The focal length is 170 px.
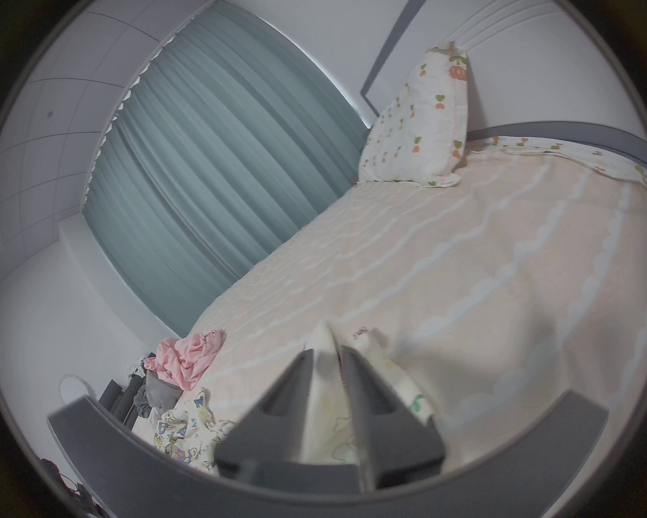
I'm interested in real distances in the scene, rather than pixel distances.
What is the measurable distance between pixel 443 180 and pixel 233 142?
57.66 inches

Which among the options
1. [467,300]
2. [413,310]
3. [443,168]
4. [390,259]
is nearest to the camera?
[467,300]

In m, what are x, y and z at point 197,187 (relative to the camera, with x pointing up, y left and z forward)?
(0.617, 1.083, 1.234)

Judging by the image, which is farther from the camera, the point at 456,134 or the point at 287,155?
the point at 287,155

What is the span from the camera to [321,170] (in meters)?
1.265

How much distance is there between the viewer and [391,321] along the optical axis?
0.564 ft

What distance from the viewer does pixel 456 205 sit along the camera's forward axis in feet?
0.764

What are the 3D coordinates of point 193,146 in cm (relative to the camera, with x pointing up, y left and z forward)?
(94.6, 109.2, 109.1)

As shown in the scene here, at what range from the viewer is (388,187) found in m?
0.524

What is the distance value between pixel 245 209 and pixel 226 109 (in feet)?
2.805

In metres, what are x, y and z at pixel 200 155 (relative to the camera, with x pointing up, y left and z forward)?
(0.862, 1.018, 1.130)

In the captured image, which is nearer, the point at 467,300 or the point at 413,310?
the point at 467,300

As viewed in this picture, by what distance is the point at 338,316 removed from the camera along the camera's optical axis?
235mm

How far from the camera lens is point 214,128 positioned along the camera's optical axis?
1056mm

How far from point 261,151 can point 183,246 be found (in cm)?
116.5

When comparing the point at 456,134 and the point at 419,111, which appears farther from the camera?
the point at 419,111

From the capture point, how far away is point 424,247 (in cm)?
21.9

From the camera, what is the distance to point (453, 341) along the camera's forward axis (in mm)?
112

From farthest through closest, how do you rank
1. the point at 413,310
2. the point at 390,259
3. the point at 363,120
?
the point at 363,120
the point at 390,259
the point at 413,310

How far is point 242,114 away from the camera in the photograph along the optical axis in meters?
1.034

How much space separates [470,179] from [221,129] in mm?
1619

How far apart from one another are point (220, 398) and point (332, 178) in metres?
1.411

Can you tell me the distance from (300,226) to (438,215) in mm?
1251
